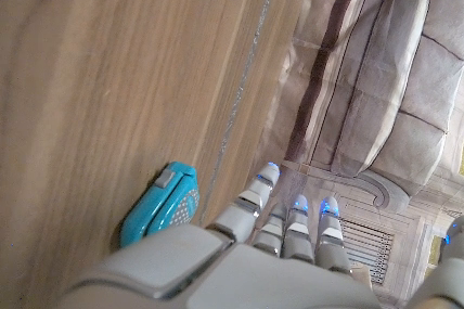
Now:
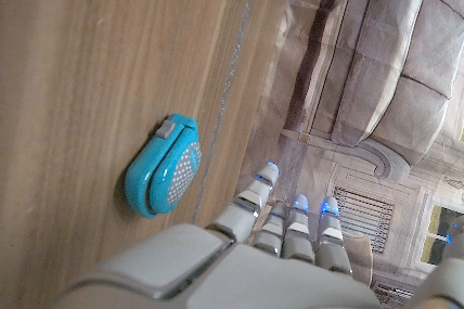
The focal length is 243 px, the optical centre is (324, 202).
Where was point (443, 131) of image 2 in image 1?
[441, 164]
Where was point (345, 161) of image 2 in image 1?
[344, 190]
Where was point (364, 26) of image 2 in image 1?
[363, 65]
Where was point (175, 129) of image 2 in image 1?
[174, 178]
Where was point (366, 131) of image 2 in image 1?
[366, 163]
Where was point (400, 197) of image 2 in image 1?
[400, 228]
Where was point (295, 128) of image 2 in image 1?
[295, 159]
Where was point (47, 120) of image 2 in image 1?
[47, 189]
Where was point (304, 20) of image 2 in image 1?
[306, 58]
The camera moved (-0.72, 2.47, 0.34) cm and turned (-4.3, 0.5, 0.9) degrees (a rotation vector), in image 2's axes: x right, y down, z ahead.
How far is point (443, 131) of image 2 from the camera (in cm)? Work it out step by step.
Same point in image 1: (441, 164)
Lens distortion: small, but non-square pixels can throw off triangulation
Estimated depth ~ 61.8 cm
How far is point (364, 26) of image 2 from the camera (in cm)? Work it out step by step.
Same point in image 1: (363, 65)
Lens distortion: small, but non-square pixels can throw off triangulation
Estimated depth ~ 56.9 cm
